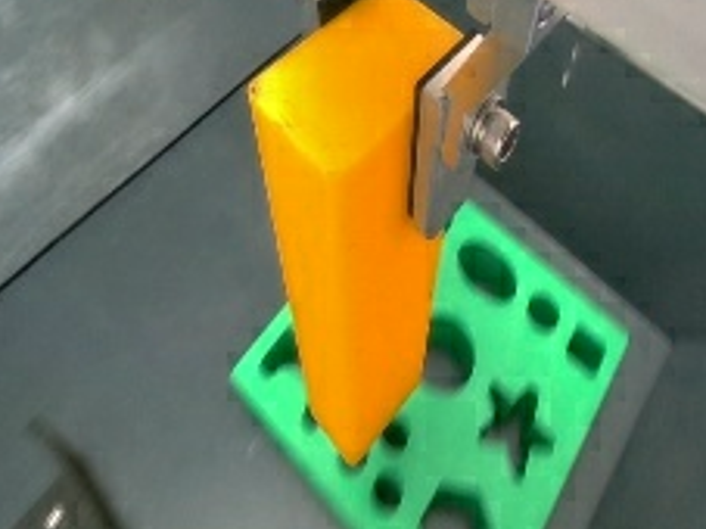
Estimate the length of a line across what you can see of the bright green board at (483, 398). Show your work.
Actual span ≈ 24.6 cm
Edge pixels: (338, 515), (598, 307)
Span in pixels = √((598 − 338)² + (515 − 307)²) = 333 px
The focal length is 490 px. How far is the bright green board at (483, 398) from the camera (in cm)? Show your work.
Distance from the camera = focal length × actual span / span in pixels = 490 × 24.6 / 333 = 36.2 cm
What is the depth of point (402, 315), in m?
0.202
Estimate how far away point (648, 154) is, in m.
0.401
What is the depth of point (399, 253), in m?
0.169
